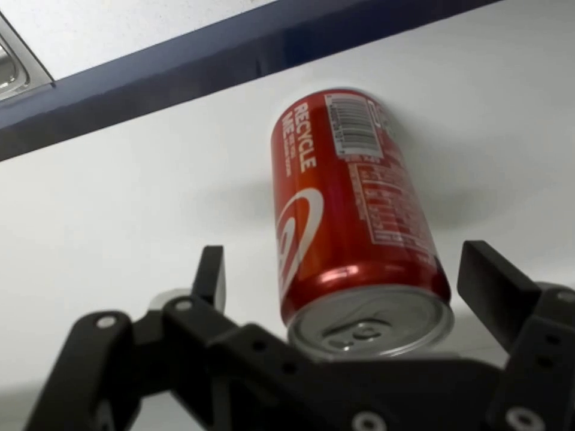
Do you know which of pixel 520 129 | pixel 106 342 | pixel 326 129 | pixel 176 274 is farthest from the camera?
pixel 176 274

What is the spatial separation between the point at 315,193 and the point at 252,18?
0.385ft

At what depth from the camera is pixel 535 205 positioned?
0.256m

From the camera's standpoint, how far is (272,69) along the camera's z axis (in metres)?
0.187

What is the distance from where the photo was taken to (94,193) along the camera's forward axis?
228 mm

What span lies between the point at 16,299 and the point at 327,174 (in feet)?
0.865

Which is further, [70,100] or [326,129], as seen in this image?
[70,100]

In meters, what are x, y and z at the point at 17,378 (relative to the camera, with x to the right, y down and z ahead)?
(-0.256, 0.155, 0.401)

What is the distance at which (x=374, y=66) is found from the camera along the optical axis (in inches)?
7.32

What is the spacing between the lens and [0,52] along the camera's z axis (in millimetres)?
922

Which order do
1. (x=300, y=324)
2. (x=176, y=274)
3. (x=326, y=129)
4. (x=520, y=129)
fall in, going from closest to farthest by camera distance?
(x=300, y=324) < (x=326, y=129) < (x=520, y=129) < (x=176, y=274)

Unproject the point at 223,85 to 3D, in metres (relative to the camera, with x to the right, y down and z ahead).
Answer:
(-0.028, -0.057, 0.190)

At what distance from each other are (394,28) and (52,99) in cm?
17.8

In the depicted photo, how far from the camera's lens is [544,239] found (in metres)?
0.281

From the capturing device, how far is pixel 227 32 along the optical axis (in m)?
0.219

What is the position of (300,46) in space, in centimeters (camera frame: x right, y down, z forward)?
(0.6, -7.3, 18.9)

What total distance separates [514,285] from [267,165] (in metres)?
0.125

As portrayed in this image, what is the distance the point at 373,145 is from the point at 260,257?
13.2 cm

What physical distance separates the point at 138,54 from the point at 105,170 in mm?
69

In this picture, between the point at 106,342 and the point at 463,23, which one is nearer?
the point at 106,342

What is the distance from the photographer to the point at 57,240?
0.254 m

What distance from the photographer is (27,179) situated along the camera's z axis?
218 mm

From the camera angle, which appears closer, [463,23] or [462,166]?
[463,23]
